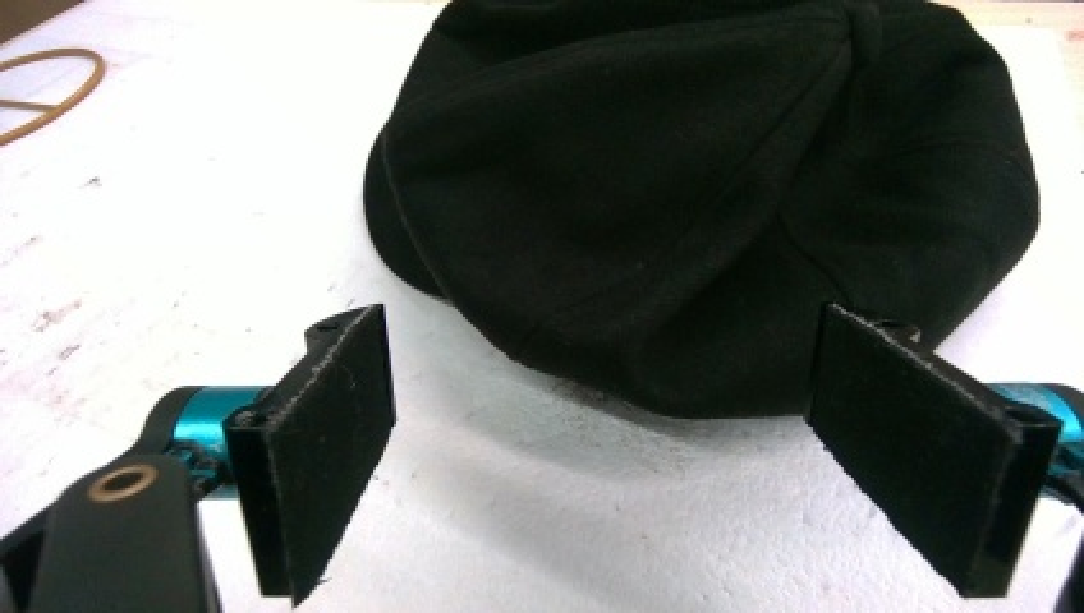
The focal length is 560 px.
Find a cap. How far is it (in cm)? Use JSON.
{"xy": [691, 180], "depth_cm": 15.9}
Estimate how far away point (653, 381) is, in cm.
15.4
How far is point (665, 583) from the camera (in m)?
0.150
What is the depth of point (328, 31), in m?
0.423
